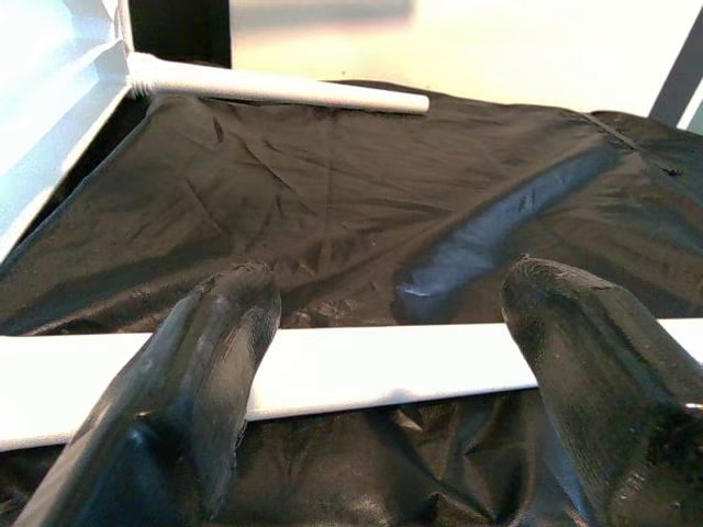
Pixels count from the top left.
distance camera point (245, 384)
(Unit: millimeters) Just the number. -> 82
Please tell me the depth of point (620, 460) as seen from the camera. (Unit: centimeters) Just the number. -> 6.6
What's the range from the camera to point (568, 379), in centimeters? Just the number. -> 7.7
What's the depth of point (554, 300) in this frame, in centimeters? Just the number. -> 8.3
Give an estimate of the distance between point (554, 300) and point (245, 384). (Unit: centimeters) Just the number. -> 6.0
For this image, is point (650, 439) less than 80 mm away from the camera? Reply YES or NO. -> YES
